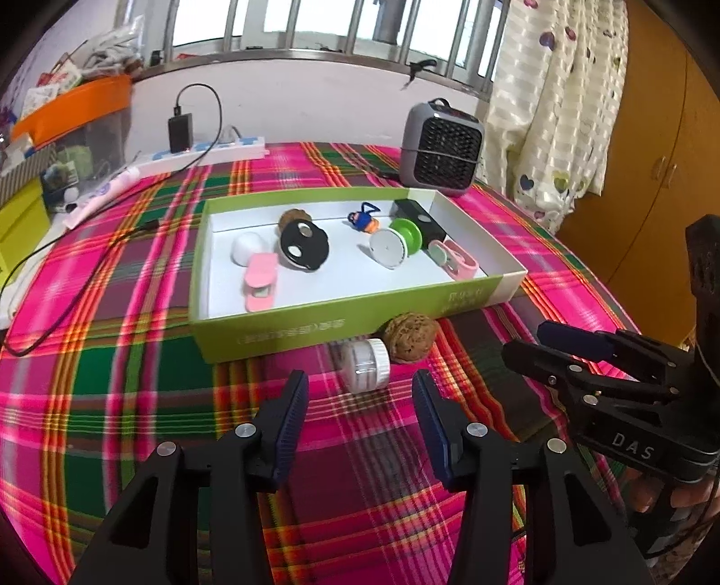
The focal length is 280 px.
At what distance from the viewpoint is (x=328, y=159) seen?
42.0 cm

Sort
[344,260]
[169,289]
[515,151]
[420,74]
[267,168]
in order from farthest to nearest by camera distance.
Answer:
[515,151], [420,74], [267,168], [344,260], [169,289]

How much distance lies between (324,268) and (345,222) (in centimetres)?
7.5

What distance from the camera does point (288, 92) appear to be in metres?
0.463

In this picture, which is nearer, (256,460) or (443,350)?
(256,460)

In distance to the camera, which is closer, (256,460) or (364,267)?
(256,460)

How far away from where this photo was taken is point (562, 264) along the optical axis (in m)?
0.307

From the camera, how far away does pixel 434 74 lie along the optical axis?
508 millimetres

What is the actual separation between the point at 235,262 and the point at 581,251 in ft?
3.750

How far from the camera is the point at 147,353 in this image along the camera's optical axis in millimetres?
133

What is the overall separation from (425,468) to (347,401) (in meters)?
0.054

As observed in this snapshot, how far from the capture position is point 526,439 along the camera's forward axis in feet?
0.436

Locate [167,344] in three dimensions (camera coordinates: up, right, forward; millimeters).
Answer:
(-24, -120, 141)

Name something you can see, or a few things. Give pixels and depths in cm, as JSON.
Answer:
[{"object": "shallow green-walled cardboard tray", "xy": [288, 335], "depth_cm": 14.3}, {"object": "brown wrinkled walnut", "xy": [412, 336], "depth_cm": 14.7}, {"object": "pink clip", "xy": [260, 281], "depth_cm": 15.3}, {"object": "green-and-white spool", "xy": [396, 241], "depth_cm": 20.3}, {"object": "small white round plastic jar", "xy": [366, 366], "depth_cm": 13.0}]

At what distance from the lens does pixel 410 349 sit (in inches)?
5.74

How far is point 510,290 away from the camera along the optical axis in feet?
0.680

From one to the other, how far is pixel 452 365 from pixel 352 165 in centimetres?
36.9

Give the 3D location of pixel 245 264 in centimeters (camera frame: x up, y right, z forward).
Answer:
(3.1, -8.6, 19.4)
